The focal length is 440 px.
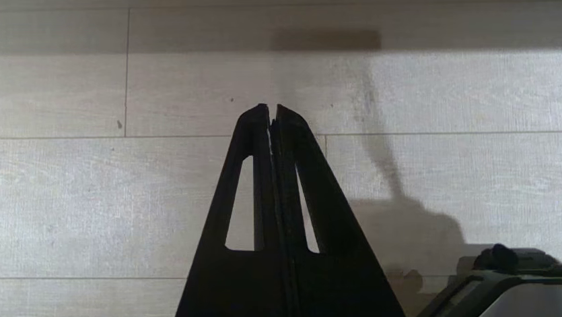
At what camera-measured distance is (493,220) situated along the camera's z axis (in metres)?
0.645

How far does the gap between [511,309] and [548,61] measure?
1.439ft

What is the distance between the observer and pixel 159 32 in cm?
63.1

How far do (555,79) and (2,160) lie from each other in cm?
80.9

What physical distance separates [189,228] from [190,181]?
0.066 m

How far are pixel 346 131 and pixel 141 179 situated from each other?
11.83 inches

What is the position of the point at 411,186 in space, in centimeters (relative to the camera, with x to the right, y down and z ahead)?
(18.0, 3.8, 64.0)

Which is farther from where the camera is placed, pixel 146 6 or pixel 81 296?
pixel 146 6

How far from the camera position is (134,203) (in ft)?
1.981

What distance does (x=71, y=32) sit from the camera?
0.618 meters

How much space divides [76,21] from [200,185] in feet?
1.017

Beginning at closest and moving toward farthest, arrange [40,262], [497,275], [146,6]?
[497,275] → [40,262] → [146,6]

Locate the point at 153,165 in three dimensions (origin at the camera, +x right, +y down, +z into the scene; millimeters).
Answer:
(-182, 10, 611)

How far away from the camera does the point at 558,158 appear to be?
0.661 m

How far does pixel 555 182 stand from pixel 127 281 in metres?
0.612

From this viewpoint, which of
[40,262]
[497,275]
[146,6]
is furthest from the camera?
[146,6]

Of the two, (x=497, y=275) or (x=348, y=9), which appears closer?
(x=497, y=275)

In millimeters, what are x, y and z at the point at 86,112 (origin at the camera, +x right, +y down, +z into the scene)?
(-283, -67, 610)

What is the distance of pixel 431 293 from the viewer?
2.061 feet

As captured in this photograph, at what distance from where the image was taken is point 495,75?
2.182 feet

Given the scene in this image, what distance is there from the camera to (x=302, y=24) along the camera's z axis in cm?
64.9

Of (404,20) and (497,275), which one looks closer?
(497,275)

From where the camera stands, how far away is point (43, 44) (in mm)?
613
